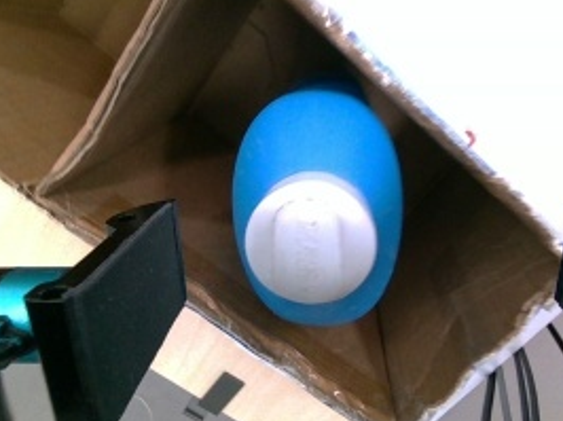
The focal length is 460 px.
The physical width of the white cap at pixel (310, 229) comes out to 3 cm.
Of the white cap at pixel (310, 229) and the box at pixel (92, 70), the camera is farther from the box.
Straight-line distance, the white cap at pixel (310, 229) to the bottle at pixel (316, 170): 2 cm.
